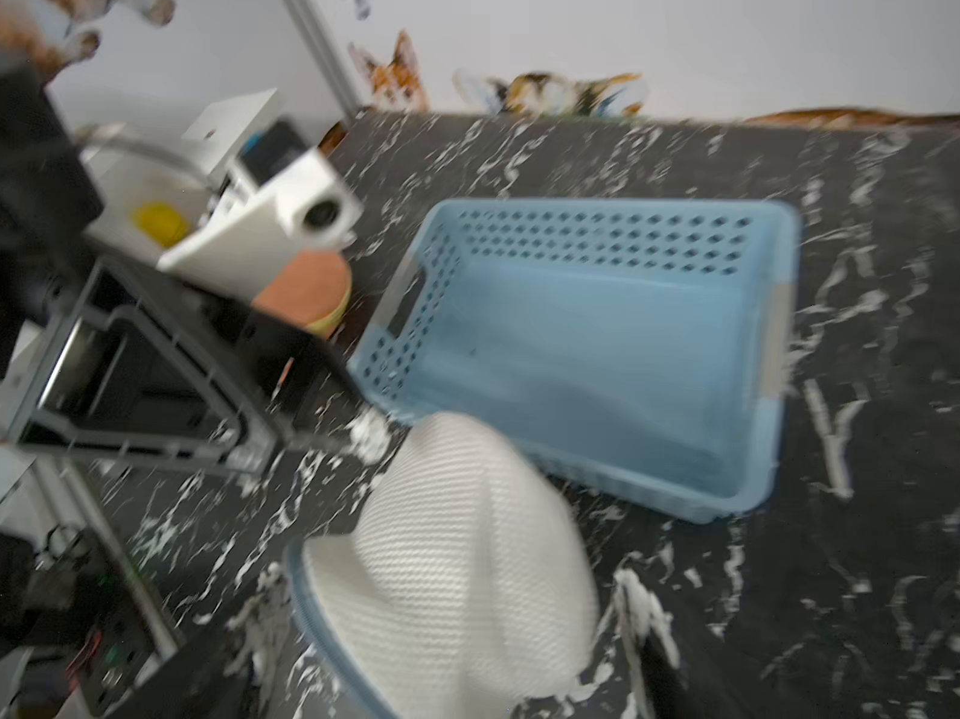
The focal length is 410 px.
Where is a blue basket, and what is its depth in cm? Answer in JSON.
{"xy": [589, 323], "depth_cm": 38.6}
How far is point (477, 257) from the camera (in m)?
0.459
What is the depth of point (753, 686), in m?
0.061
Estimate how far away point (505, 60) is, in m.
0.575
